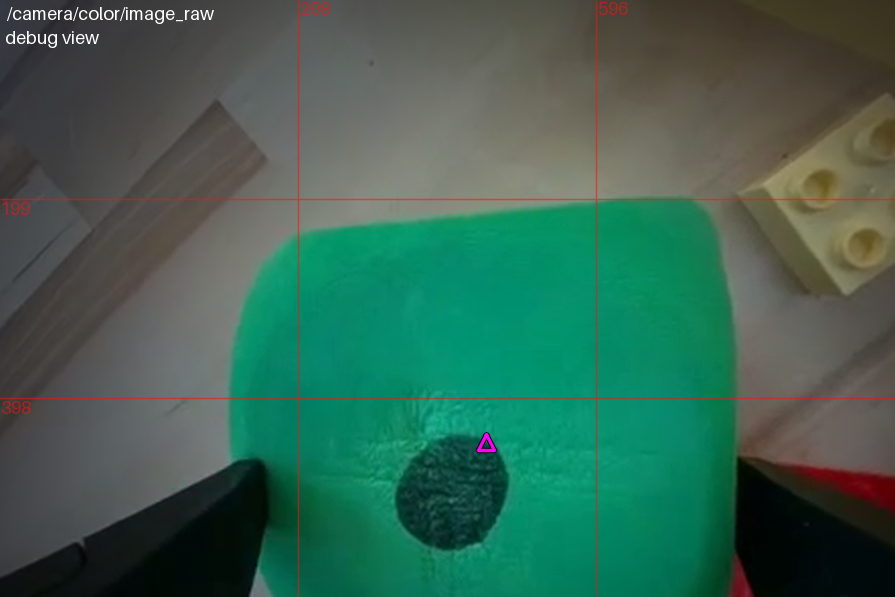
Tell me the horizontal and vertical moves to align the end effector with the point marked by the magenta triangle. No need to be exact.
0 centimetres left and 1 centimetre up
